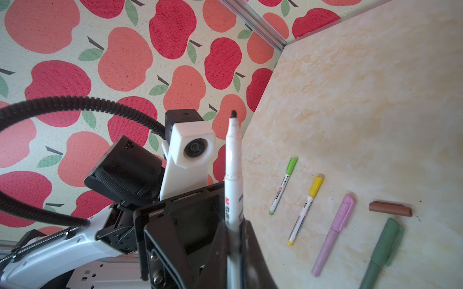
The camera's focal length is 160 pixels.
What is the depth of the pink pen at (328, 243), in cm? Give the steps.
Physical size ~ 13.6 cm
Edges: (313, 276), (351, 197)
Apparent size = sqrt((351 - 313)**2 + (276 - 197)**2) = 88 px
Depth = focal length * physical size / apparent size = 160 * 13.6 / 88 = 24.7 cm
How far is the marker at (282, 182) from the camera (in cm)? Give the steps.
Physical size ~ 14.0 cm
Edges: (269, 214), (294, 157)
Apparent size = sqrt((294 - 269)**2 + (214 - 157)**2) = 62 px
Depth = focal length * physical size / apparent size = 160 * 14.0 / 62 = 36.1 cm
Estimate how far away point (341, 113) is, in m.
0.34
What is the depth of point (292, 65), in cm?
55.6
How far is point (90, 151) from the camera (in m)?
0.54
